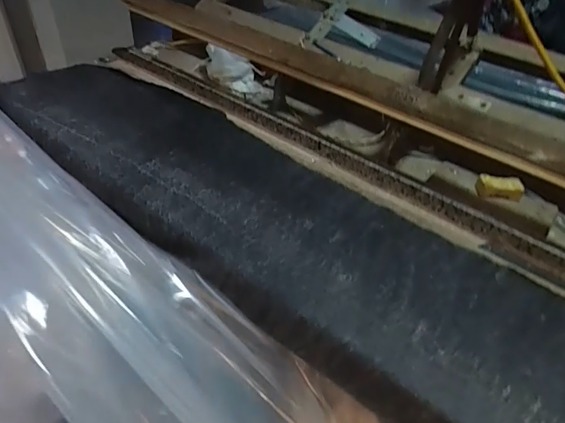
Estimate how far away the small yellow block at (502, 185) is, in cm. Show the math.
Edges: (475, 184), (524, 190)
True size ≈ 6.2 cm
Apparent size = sqrt((524 - 475)^2 + (190 - 184)^2) = 49 px
Focal length ≈ 400 px
Distance from the camera = focal length * true size / apparent size = 400 * 6.2 / 49 = 50.6 cm
